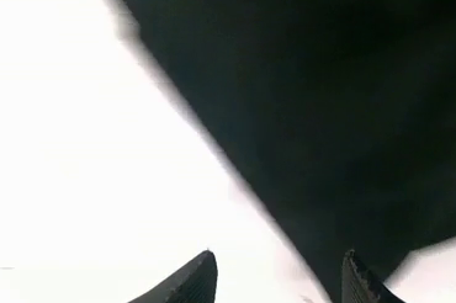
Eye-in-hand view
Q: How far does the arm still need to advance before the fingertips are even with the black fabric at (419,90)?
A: 6.6 cm.
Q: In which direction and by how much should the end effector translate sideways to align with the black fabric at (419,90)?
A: 5.2 cm to the right.
